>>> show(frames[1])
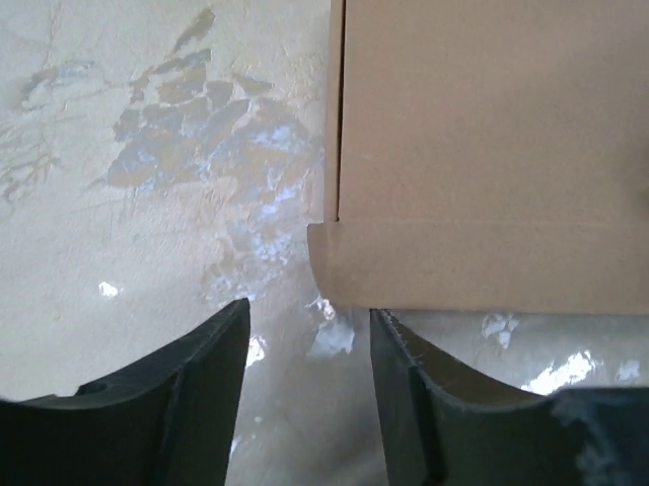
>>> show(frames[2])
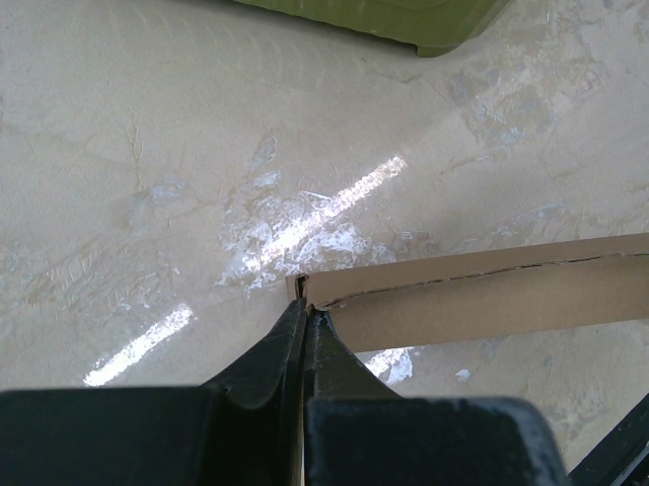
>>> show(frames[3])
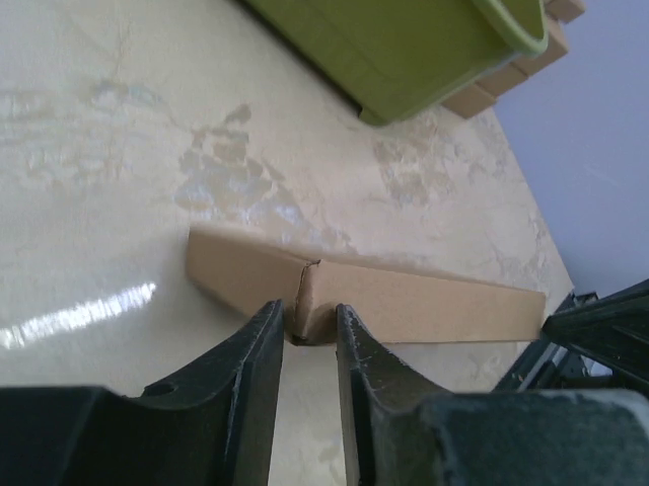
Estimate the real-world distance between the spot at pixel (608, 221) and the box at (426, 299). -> They're about 62.8cm apart.
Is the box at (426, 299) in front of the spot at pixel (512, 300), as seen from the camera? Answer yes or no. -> Yes.
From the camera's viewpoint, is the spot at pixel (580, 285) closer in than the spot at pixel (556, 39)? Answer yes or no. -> No.
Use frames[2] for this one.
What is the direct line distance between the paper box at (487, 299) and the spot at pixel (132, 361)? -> Around 22.8cm.
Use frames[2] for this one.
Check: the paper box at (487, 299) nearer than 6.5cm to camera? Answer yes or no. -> No.
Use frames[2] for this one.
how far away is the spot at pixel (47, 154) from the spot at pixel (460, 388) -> My estimate is 33.8cm.
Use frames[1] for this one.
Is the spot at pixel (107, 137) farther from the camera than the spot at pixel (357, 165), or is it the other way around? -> I'd go with the spot at pixel (107, 137).
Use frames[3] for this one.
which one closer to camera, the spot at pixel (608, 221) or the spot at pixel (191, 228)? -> Closer: the spot at pixel (191, 228)
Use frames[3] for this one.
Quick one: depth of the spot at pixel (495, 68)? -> The camera is 34.8cm from the spot at pixel (495, 68).
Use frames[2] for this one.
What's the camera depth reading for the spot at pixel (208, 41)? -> I'd estimate 29.7cm.
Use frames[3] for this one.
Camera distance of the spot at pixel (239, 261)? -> Maybe 19.0cm.
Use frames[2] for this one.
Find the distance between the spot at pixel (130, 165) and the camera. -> Somewhere near 27.8cm.
